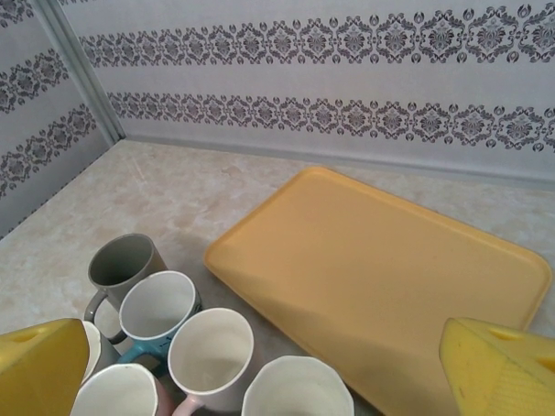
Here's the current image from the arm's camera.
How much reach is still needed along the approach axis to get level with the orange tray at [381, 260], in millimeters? 326
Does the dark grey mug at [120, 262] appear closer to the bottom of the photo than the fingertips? no
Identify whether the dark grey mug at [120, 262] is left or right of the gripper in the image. left
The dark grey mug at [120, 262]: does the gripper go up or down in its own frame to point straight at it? down
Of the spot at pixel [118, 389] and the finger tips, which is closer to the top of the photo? the finger tips
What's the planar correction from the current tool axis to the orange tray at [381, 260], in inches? right 6.3 and down 8.2
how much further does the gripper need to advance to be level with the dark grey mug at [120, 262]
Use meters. 0.309
